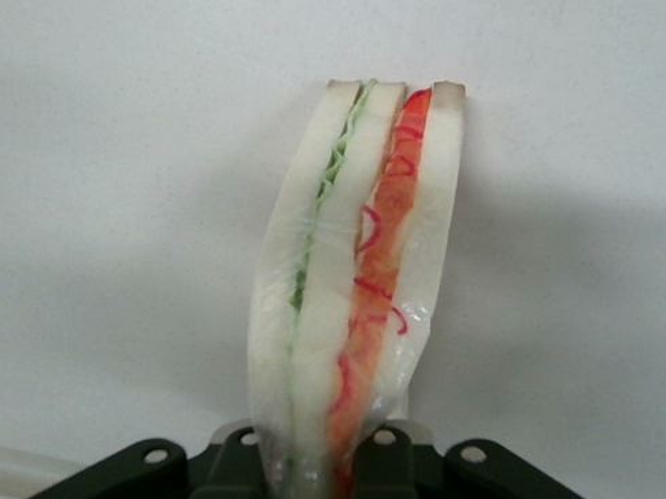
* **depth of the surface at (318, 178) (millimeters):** 149
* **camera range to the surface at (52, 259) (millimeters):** 227
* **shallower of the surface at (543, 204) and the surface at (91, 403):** surface at (543, 204)
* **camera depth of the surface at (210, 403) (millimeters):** 236
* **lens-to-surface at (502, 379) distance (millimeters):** 214
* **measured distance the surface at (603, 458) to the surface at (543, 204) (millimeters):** 113
